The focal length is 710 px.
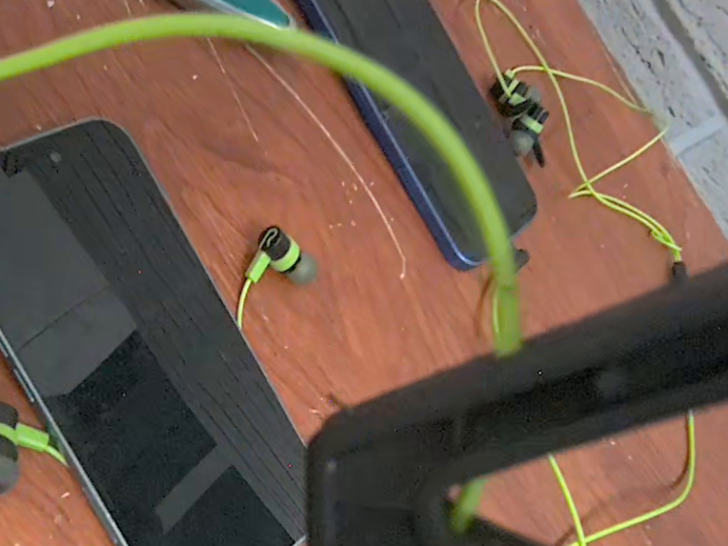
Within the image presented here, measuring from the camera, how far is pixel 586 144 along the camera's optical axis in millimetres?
426

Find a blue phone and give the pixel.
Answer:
(429,77)

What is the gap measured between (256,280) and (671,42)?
1.262ft

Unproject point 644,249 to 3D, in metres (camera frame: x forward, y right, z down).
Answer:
(0.425, 0.152, -0.008)

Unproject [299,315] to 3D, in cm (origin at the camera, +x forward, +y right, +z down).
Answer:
(26.3, -2.6, 1.6)

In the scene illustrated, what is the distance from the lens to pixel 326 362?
10.35 inches

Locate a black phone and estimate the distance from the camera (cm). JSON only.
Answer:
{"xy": [113, 370], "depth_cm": 20.5}

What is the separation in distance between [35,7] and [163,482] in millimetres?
159

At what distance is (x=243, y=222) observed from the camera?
10.35 inches

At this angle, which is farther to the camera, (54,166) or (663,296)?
(54,166)

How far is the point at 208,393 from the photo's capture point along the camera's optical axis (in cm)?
22.1

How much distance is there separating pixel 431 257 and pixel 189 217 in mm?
111

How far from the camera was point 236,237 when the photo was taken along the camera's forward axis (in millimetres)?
259

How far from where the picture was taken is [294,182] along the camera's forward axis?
28.4 centimetres

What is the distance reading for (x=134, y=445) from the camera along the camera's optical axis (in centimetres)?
20.0

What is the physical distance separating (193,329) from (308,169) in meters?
0.09

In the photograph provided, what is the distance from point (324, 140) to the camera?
0.988 feet

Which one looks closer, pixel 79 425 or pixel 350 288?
pixel 79 425
